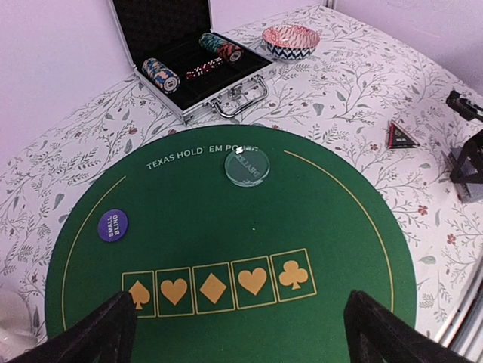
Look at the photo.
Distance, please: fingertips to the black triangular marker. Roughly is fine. My estimate: 15 inches.
